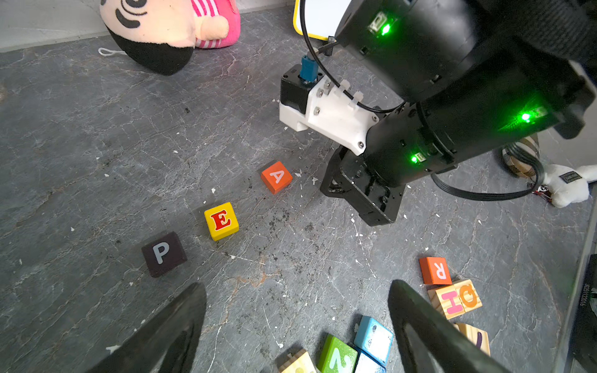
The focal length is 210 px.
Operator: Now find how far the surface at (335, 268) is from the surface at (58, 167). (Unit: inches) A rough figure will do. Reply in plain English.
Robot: approx 13 inches
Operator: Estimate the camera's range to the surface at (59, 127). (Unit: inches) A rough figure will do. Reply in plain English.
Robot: That's 10 inches.
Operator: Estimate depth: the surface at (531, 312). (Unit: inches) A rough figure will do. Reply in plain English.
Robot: Roughly 11 inches.
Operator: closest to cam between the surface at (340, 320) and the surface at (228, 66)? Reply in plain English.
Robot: The surface at (340, 320) is closer to the camera.
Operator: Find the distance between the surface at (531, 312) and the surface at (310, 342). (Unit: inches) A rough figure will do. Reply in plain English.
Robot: Around 12 inches, point to point.
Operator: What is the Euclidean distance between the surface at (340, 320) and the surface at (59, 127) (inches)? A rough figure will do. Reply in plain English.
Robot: It's about 15 inches.
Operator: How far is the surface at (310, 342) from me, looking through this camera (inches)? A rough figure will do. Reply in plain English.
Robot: I'd say 8 inches.
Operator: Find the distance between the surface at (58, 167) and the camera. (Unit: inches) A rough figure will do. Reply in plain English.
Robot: The depth is 9 inches.
